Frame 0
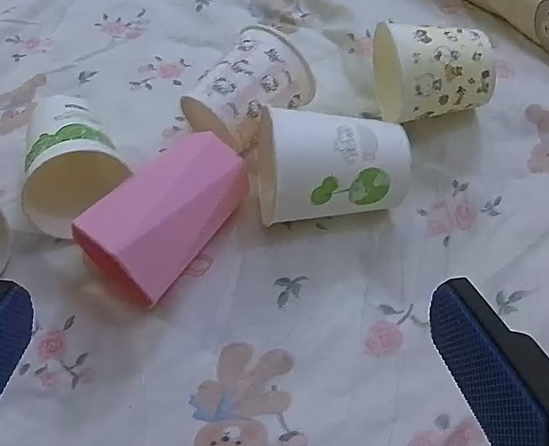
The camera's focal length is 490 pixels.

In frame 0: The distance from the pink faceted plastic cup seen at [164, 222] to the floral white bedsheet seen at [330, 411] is 13 cm.
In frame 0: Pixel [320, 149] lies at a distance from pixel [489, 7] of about 24 cm.
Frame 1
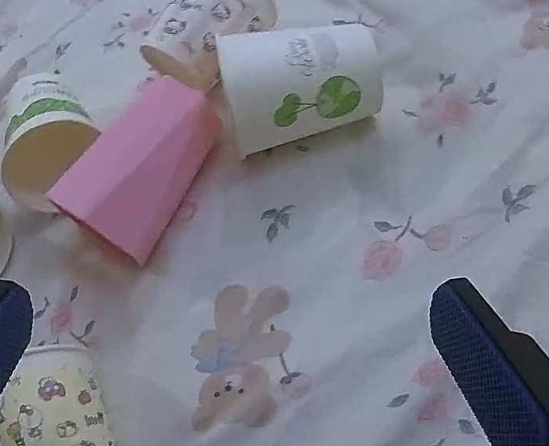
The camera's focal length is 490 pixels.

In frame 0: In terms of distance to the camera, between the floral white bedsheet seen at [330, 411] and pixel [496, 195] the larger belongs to pixel [496, 195].
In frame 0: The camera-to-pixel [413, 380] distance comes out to 24 cm.
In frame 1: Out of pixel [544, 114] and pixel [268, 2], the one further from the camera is pixel [268, 2].
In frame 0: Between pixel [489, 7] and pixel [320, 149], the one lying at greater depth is pixel [489, 7].
